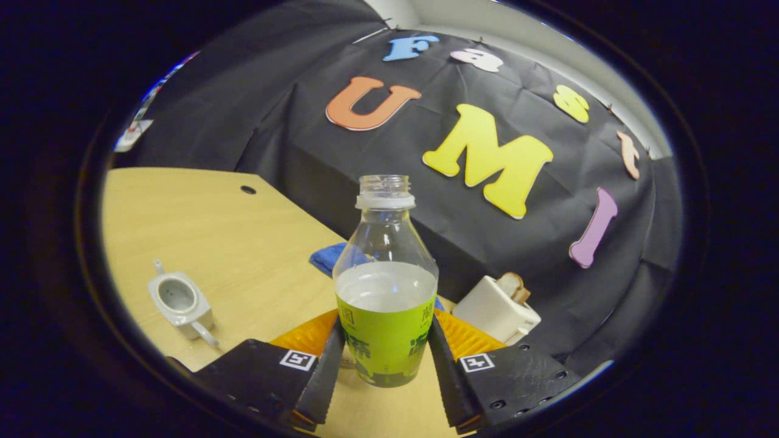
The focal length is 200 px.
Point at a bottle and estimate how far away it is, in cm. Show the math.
Position in the image: (385, 269)
Endpoints: (335, 281), (437, 281)
Apparent size = 437 - 335 = 102 px
Real size ≈ 5.5 cm
Distance = focal length × real size / apparent size = 200 × 5.5 / 102 = 10.8 cm
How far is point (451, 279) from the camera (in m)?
0.563
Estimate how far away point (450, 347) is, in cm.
8.6
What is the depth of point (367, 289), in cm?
9.7
